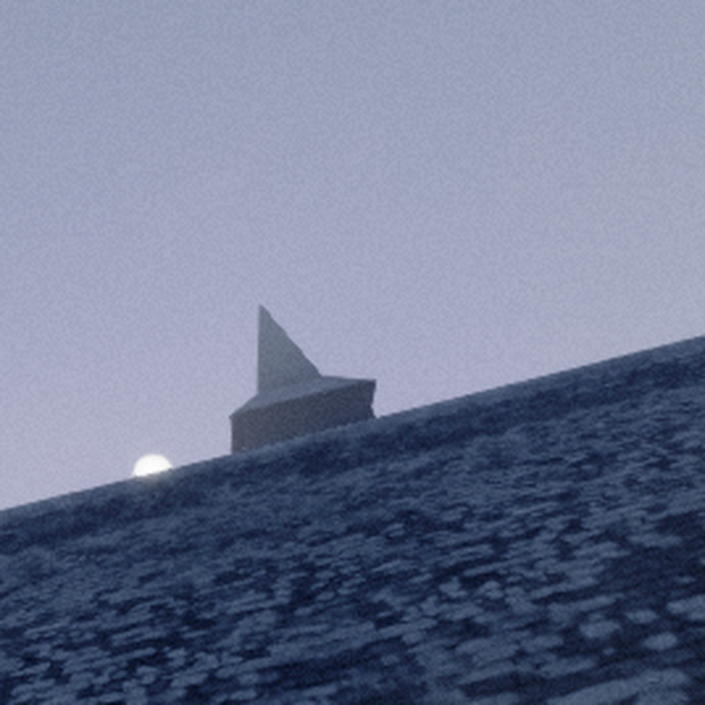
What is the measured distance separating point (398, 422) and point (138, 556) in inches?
181

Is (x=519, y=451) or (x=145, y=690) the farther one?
(x=519, y=451)

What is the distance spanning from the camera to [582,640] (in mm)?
6536

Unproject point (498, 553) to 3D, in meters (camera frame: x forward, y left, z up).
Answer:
(8.29, -1.39, -2.00)

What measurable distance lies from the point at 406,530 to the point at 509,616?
233 centimetres

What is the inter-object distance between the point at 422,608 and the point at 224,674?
1.87 meters

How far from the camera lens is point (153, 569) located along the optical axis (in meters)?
9.27

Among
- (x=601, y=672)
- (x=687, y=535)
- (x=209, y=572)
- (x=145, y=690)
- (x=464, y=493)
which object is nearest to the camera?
(x=601, y=672)

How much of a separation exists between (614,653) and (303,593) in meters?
3.01

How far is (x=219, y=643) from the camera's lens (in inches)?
288

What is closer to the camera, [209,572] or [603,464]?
[209,572]

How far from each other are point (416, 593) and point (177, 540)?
363cm

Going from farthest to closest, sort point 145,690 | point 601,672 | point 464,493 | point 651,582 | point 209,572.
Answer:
point 464,493 > point 209,572 > point 651,582 > point 145,690 > point 601,672

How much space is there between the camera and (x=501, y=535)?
28.6 ft

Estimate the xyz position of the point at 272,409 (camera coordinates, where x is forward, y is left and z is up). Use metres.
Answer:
(24.89, 2.41, -1.80)

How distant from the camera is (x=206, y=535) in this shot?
1013 cm

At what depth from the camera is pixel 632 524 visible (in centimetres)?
844

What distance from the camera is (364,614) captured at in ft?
24.6

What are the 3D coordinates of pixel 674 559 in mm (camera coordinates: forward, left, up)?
(7622, -2721, -1853)

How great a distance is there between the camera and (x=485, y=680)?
6.18 meters

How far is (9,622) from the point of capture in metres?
8.35

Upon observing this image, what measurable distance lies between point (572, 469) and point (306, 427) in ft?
50.0
